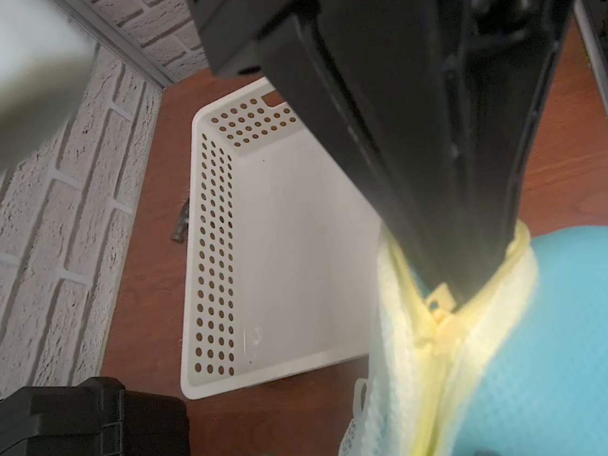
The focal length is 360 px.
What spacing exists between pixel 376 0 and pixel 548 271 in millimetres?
77

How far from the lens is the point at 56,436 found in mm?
354

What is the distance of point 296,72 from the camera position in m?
0.08

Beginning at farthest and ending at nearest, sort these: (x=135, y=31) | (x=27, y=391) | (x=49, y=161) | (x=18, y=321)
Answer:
(x=135, y=31) > (x=49, y=161) > (x=18, y=321) > (x=27, y=391)

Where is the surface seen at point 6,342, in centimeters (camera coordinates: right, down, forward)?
(-38.9, 14.7, 56.9)

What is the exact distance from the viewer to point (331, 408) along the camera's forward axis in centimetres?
37.1

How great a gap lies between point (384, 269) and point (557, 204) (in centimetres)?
32.3

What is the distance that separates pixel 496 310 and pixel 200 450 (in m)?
0.46

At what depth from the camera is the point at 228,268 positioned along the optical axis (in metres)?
0.48

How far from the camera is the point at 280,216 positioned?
1.676 ft

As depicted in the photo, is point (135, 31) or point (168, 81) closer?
point (135, 31)

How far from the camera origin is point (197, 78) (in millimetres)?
802

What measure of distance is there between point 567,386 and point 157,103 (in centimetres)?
87.0

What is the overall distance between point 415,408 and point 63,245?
2.238 ft

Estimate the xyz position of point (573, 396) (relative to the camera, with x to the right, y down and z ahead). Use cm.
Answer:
(6.5, 3.8, 7.5)

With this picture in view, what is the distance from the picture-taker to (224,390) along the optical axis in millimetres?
352

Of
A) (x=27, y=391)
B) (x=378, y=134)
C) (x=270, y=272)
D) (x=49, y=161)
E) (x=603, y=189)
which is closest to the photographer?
(x=378, y=134)

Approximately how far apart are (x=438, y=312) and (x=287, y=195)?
44.2 centimetres

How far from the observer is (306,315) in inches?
16.90

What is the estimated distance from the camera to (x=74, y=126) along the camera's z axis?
695 millimetres

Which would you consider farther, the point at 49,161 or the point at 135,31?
the point at 135,31

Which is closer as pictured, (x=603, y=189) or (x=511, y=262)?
(x=511, y=262)

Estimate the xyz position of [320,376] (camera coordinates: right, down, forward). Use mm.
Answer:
(20, 153, 393)
